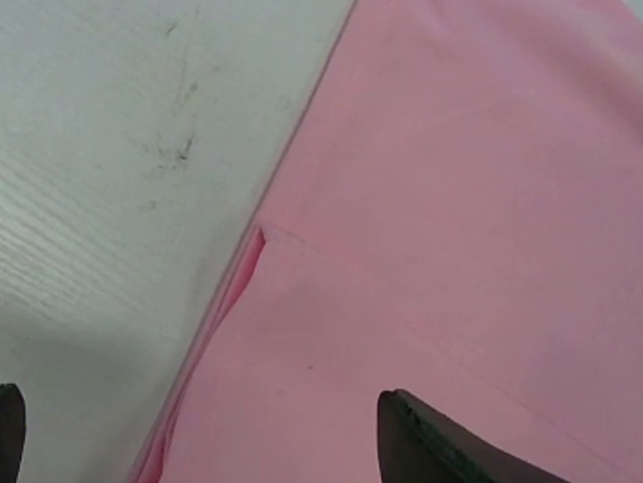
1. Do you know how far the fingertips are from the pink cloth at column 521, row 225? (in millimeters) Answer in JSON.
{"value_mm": 230}
